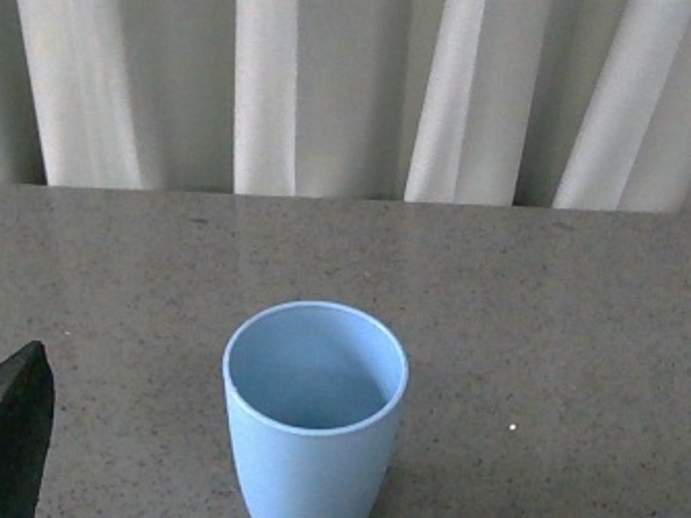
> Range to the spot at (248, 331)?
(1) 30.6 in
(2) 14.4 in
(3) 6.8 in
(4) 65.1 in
(2)
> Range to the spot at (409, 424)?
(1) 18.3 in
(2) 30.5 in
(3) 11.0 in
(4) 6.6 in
(1)
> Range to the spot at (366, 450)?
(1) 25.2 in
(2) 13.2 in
(2)
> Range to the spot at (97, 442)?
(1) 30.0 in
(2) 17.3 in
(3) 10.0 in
(2)
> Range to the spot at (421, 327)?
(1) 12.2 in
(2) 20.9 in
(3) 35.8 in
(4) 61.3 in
(2)
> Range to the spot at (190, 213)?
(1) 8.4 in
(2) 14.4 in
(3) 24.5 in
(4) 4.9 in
(3)
